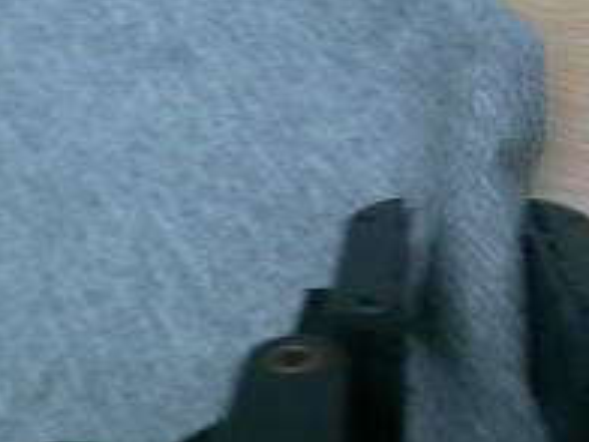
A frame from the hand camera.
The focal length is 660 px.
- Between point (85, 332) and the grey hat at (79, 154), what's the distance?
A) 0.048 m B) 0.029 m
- B
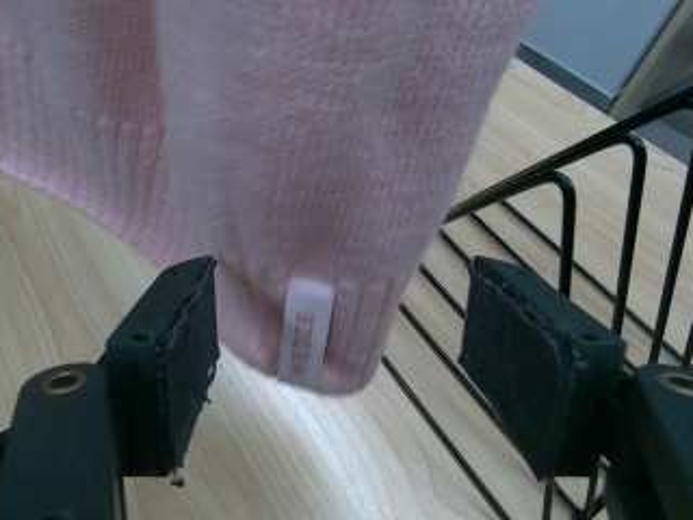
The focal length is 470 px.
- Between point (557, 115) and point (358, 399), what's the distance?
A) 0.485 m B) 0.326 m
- B
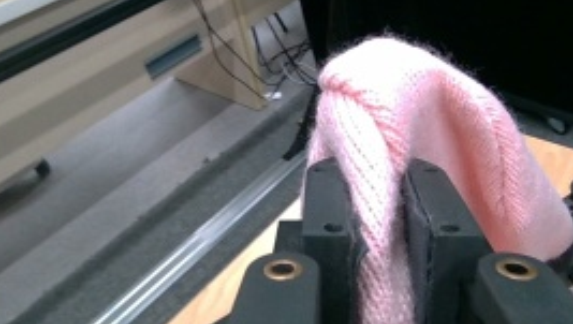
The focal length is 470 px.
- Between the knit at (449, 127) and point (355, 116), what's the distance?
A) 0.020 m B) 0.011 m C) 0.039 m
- C
